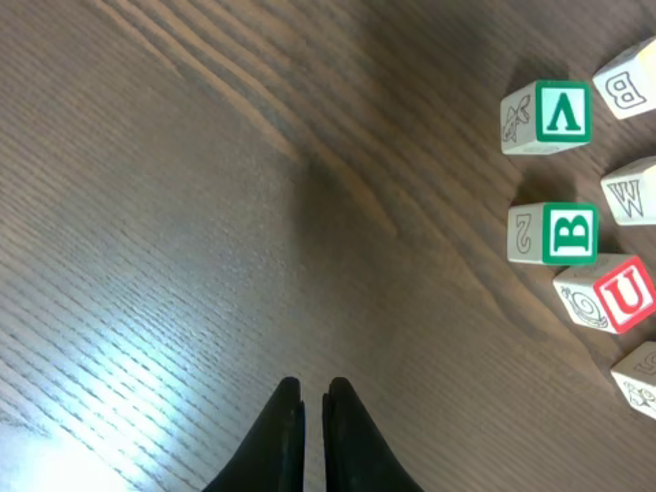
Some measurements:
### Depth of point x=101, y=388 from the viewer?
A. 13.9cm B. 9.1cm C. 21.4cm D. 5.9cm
C

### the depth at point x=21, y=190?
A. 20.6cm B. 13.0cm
A

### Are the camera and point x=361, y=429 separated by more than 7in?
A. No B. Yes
A

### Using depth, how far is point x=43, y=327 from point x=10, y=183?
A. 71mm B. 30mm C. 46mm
A

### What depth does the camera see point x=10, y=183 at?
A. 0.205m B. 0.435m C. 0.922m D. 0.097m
A

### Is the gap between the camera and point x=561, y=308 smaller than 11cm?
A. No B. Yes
A

